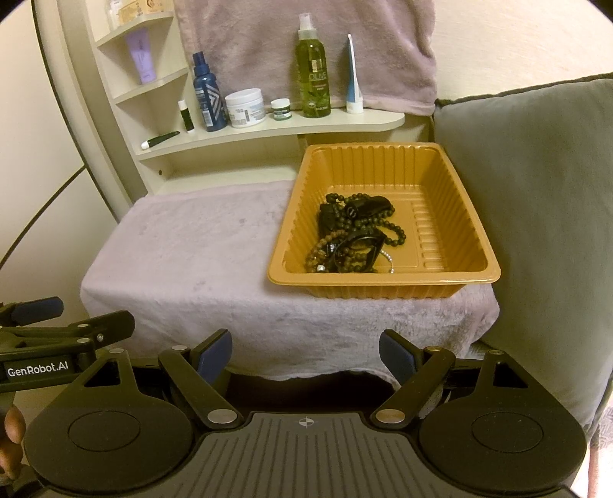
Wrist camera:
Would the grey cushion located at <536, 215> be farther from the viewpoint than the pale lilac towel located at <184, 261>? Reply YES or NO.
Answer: NO
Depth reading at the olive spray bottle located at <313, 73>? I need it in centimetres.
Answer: 36.2 centimeters
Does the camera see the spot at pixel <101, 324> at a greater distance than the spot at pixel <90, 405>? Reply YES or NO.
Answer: YES
